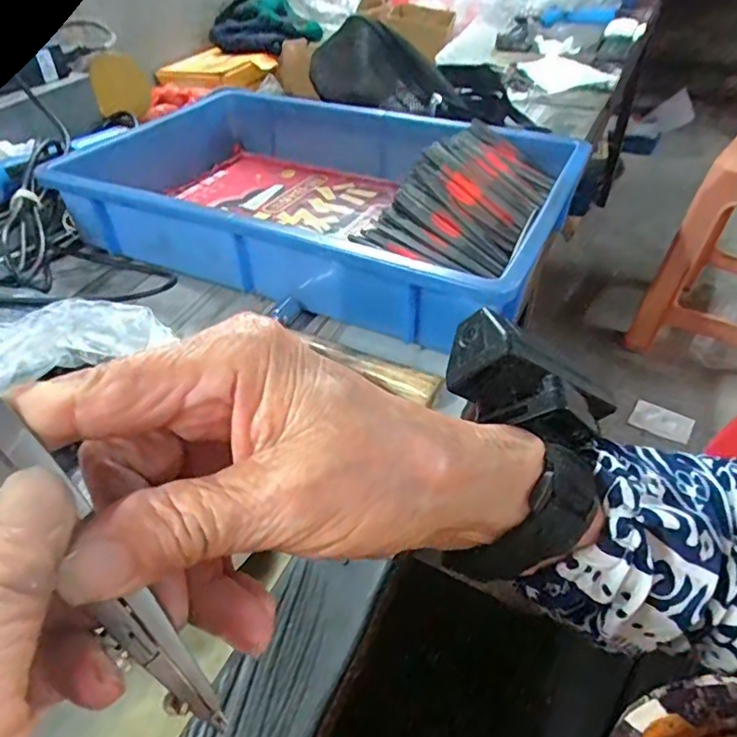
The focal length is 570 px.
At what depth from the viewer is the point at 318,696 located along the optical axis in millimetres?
243

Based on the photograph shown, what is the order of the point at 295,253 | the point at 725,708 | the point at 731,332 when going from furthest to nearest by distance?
the point at 731,332, the point at 295,253, the point at 725,708

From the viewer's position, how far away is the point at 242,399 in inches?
5.69

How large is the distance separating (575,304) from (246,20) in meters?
1.039

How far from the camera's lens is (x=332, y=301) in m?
0.450

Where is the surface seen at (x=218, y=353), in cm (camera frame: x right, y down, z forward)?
(-3.8, -0.4, 14.4)

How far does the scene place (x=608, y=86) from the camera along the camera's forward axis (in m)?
0.904

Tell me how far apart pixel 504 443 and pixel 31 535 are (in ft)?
0.432

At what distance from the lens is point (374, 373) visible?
39.5 centimetres

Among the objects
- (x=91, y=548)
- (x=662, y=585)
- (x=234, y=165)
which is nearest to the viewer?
(x=91, y=548)

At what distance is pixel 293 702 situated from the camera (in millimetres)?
241

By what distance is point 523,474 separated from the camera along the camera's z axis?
18.6cm

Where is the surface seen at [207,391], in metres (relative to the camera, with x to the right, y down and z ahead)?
(-0.040, 0.006, 0.141)

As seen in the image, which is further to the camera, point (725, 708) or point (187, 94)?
point (187, 94)

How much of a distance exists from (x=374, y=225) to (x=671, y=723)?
0.367 meters

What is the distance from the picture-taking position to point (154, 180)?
596 mm

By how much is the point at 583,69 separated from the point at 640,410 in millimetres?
727

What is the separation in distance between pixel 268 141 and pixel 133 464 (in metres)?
0.619

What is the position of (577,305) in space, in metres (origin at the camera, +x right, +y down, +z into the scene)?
(0.552, -0.166, 1.506)

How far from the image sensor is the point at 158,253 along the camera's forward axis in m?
0.493

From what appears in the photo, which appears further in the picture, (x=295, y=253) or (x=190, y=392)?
(x=295, y=253)

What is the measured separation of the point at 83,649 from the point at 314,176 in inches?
23.93

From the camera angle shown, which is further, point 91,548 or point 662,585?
point 662,585
